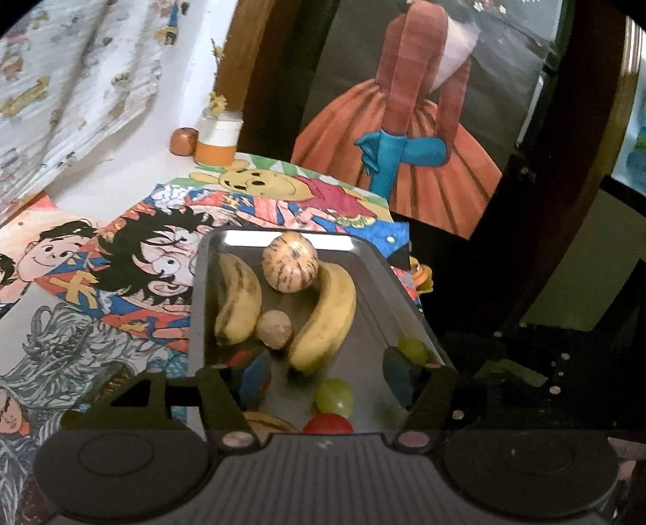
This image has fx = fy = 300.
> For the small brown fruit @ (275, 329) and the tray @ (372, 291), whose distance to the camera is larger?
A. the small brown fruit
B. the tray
B. the tray
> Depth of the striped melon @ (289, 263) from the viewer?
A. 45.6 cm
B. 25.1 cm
B. 25.1 cm
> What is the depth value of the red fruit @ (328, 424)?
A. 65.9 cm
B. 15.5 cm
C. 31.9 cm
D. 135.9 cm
B. 15.5 cm
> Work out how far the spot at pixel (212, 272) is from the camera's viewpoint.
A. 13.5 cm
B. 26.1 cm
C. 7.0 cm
B. 26.1 cm
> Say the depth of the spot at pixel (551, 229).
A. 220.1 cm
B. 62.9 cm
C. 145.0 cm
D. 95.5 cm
B. 62.9 cm
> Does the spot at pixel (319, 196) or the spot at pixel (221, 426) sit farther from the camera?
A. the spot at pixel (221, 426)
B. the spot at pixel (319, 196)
B. the spot at pixel (319, 196)
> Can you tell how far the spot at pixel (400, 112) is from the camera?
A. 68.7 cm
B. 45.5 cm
A. 68.7 cm
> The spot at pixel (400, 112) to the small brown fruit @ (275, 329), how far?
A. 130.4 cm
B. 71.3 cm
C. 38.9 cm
B. 71.3 cm
